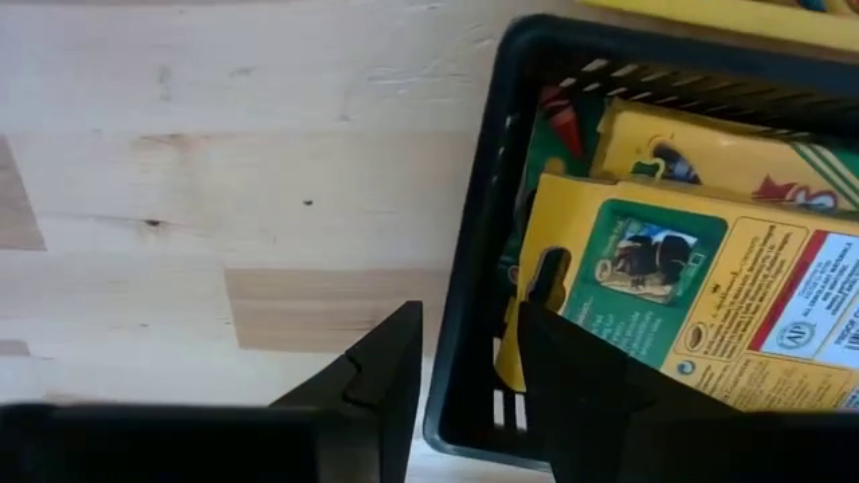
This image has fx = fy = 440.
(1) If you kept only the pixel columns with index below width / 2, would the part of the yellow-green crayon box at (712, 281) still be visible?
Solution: no
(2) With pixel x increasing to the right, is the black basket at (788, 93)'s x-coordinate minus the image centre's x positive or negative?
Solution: positive
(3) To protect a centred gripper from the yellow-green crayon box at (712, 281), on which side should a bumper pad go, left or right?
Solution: right
